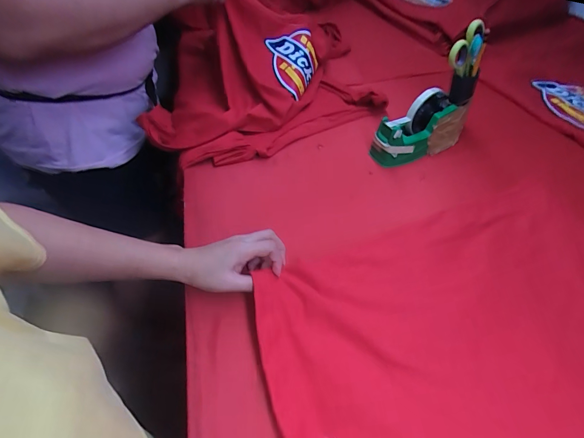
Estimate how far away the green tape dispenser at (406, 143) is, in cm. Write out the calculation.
Endpoints: (376, 162), (466, 103)
Physical size ≈ 18.3 cm
Size in the image = √((466 − 376)² + (162 − 103)²) = 108 px
Focal length ≈ 330 px
Depth = focal length × physical size ÷ size in the image = 330 × 18.3 ÷ 108 = 55.9 cm
